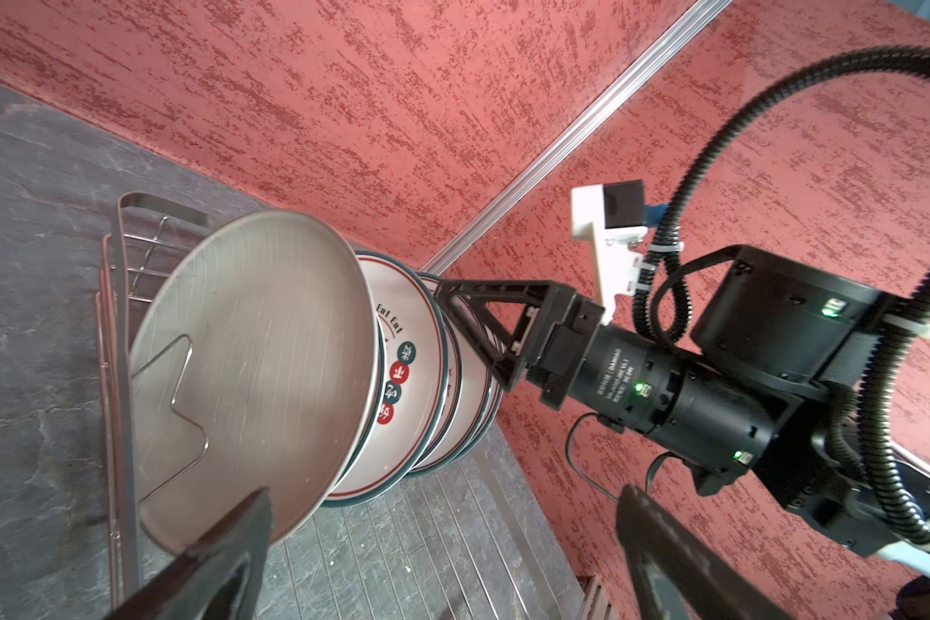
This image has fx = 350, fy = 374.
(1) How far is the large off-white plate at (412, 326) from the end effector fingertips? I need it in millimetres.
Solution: 207 mm
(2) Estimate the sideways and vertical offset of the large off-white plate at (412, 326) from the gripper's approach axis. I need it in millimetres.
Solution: left by 24 mm, down by 58 mm
